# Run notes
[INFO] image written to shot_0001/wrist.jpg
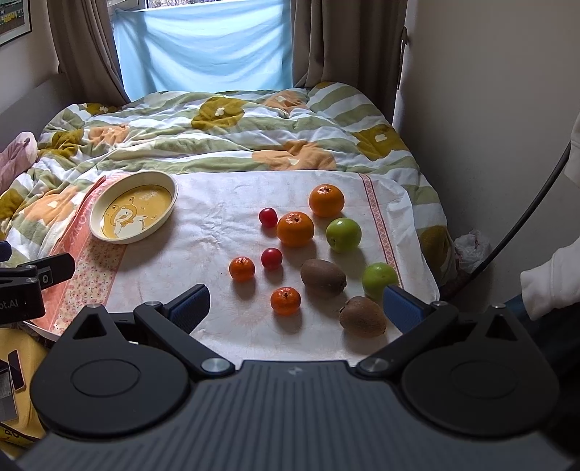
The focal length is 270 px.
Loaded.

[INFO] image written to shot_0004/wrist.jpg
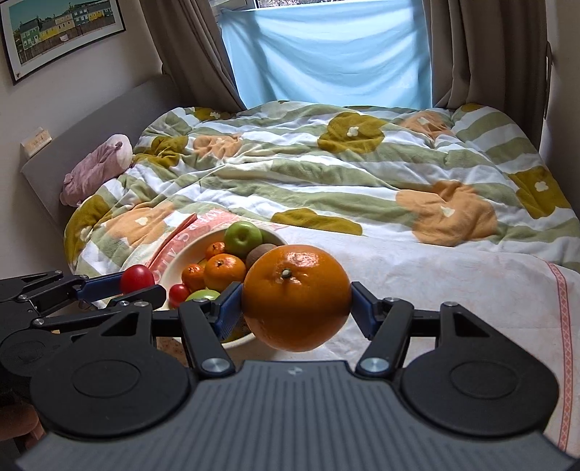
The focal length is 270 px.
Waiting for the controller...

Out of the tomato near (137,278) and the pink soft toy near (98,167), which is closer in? tomato
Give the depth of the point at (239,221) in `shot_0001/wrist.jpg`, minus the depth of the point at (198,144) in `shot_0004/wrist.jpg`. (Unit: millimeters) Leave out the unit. -635
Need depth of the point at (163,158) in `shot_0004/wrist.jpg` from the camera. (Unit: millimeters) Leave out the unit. 1055
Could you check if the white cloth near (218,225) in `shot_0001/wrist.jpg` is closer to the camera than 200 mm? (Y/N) N
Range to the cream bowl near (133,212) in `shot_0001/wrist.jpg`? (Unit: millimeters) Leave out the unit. 474
